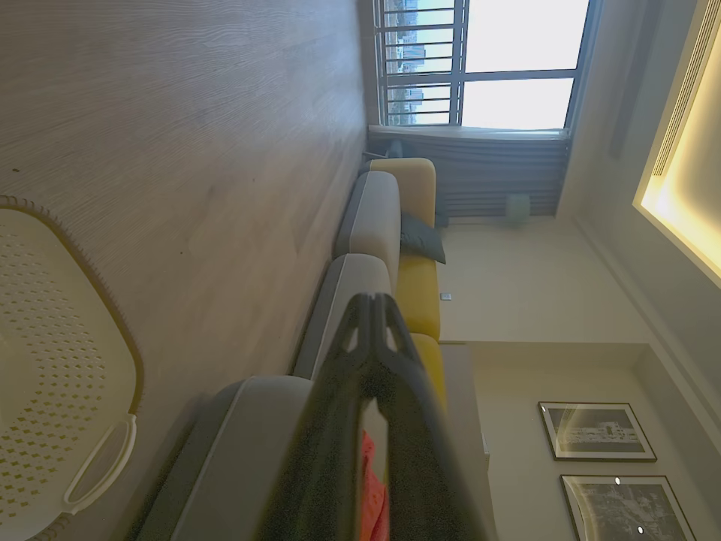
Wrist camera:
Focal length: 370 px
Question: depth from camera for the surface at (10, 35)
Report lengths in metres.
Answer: 0.45 m

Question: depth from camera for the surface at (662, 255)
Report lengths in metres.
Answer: 3.15 m

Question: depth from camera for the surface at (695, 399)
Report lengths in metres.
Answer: 2.30 m

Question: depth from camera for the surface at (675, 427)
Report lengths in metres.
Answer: 2.38 m

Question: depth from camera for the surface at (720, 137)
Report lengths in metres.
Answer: 2.67 m

